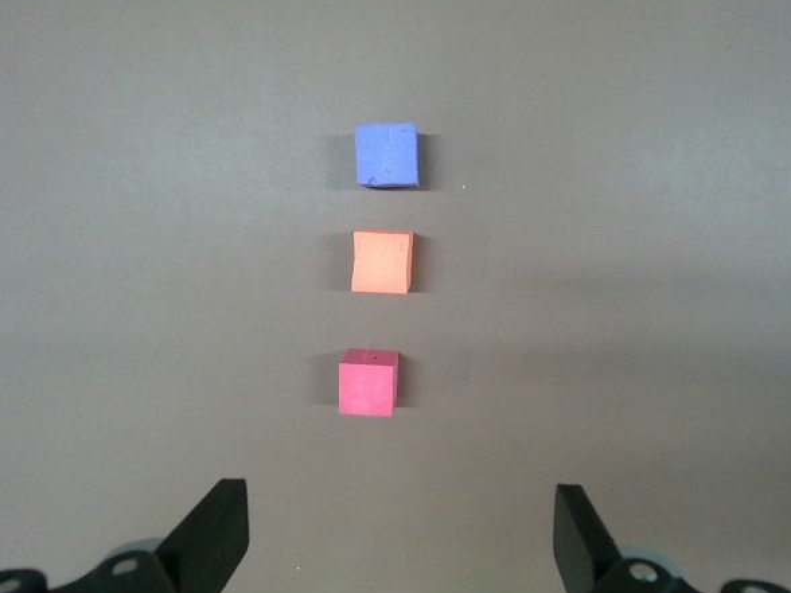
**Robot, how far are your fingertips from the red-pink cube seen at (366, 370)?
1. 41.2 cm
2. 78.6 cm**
1

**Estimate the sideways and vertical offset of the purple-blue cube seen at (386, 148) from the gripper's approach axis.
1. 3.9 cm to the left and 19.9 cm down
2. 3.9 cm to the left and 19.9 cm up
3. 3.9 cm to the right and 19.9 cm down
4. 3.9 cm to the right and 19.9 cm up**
2

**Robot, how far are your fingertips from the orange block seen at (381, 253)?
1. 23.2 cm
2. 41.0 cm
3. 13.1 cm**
2

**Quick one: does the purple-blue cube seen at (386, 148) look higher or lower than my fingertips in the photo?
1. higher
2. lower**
1

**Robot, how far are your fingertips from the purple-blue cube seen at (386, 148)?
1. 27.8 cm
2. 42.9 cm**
2

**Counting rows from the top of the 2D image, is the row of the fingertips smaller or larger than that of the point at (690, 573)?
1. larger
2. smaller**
2

